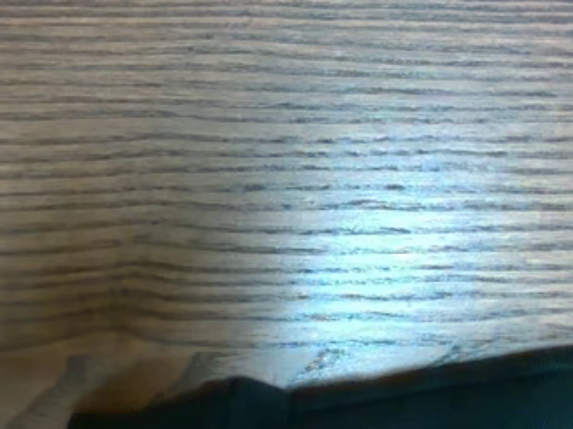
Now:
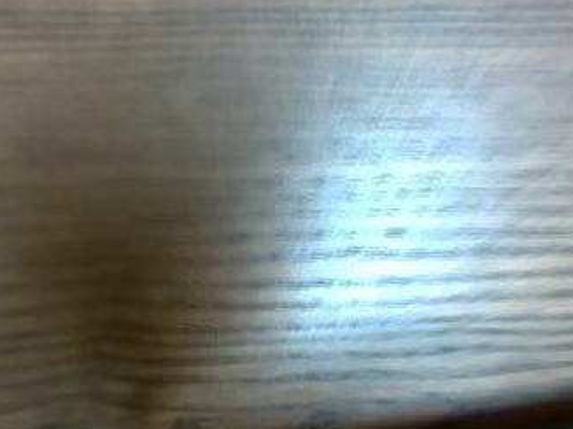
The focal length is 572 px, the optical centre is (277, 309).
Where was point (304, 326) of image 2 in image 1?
[312, 269]
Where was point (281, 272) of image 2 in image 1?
[292, 220]
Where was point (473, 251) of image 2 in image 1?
[465, 205]
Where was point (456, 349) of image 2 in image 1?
[450, 294]
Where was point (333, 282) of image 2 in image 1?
[339, 231]
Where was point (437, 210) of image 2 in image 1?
[431, 169]
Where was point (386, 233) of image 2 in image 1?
[386, 188]
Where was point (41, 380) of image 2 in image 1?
[72, 314]
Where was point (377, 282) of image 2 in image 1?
[378, 232]
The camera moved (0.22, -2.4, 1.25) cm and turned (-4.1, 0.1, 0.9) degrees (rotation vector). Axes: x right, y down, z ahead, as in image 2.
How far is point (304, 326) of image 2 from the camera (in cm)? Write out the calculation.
Same point in image 1: (312, 269)
Lens distortion: small
Corrected for the turn = (312, 269) rotated by (4.1, -0.1, -0.9) degrees = (310, 227)
Parallax in y = 227 - 326 = -99 px
Pixels from centre = 227 - 309 = -82 px
Depth = (focal length * move down - pixels from centre * move ahead) / parallax = (572 * (-2.4) - (-82) * 1.25) / (-99) = (-1372.8 - (-102.5)) / (-99) = -1270.3 / (-99) = 12.8 cm
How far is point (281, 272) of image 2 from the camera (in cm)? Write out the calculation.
Same point in image 1: (292, 220)
Lens distortion: small
Corrected for the turn = (292, 220) rotated by (4.1, -0.1, -0.9) degrees = (289, 177)
Parallax in y = 177 - 272 = -95 px
Pixels from centre = 177 - 309 = -132 px
Depth = (focal length * move down - pixels from centre * move ahead) / parallax = (572 * (-2.4) - (-132) * 1.25) / (-95) = (-1372.8 - (-165)) / (-95) = -1207.8 / (-95) = 12.7 cm
